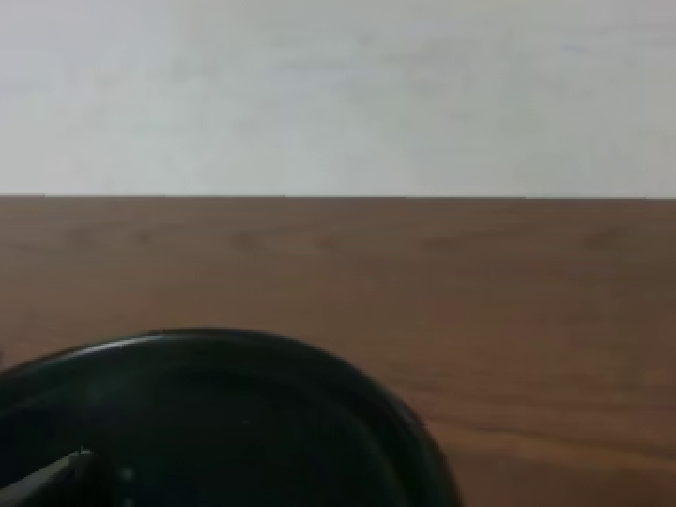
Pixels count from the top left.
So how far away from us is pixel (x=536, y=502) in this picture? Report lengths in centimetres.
Roughly 28.2 cm.
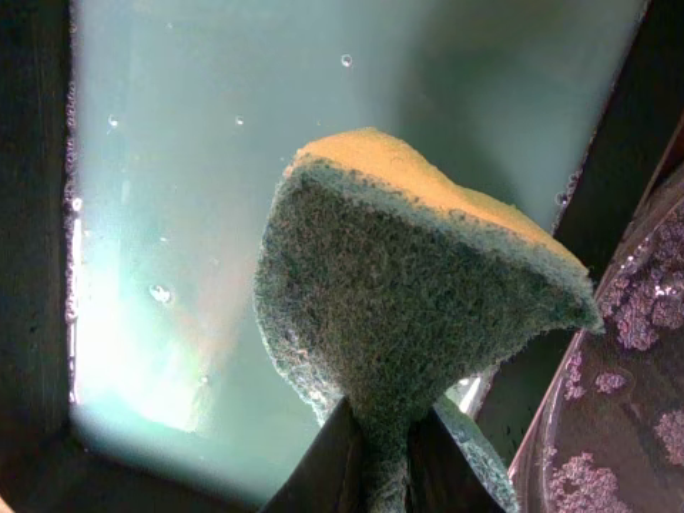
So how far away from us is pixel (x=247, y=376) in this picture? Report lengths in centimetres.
Roughly 20.2 cm.
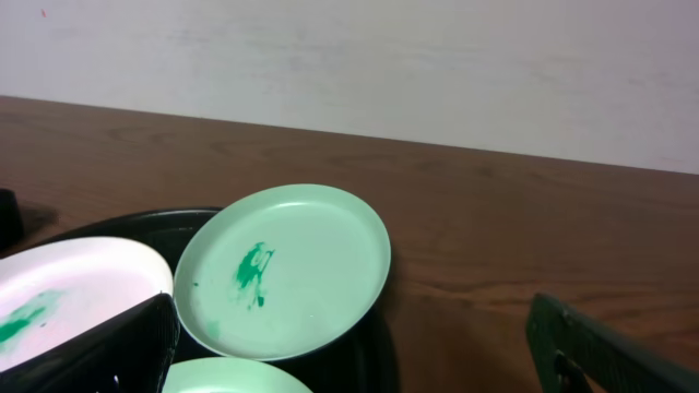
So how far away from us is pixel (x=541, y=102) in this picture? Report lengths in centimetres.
Roughly 51.2 cm.
